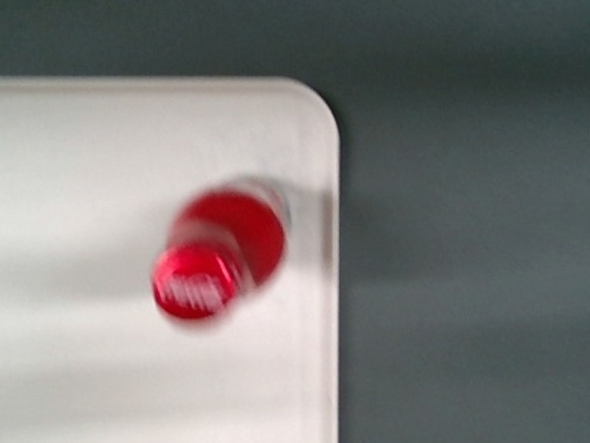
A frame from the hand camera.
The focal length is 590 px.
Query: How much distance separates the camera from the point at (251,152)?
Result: 14.0 inches
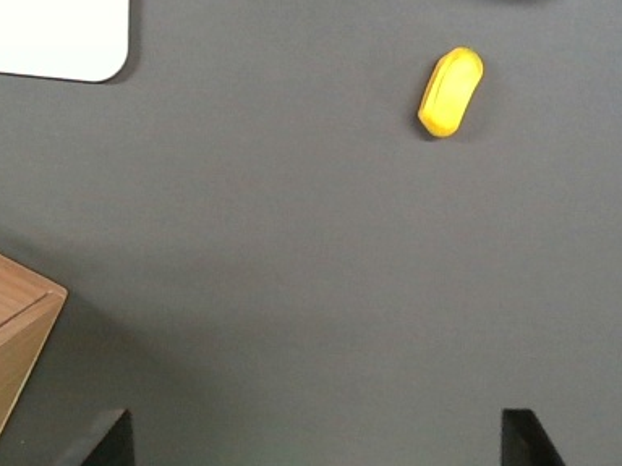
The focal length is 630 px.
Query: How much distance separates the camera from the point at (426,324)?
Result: 25.7 inches
